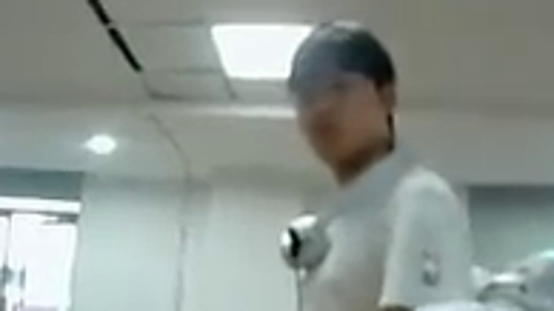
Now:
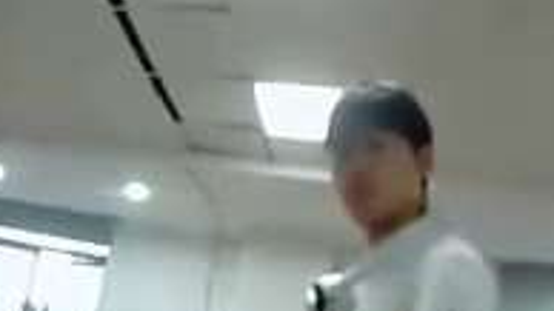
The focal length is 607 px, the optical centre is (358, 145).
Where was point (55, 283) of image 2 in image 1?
[30, 245]
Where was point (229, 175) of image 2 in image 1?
[194, 120]
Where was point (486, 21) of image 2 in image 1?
out of view
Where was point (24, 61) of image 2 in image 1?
out of view
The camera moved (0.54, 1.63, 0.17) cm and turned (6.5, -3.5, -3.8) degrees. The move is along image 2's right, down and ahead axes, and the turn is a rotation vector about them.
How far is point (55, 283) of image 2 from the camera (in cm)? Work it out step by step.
Match in image 1: (30, 245)
Lens distortion: too large to triangulate
Estimated depth ≈ 477.1 cm
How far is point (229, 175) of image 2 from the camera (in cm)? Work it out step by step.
Match in image 1: (194, 120)
Lens distortion: small
Without the rotation = (194, 120) rotated by (-6.5, 3.5, 3.8) degrees = (233, 179)
Parallax in x = 233 - 229 = 4 px, too small to triangulate
Estimated depth ≈ 406.5 cm
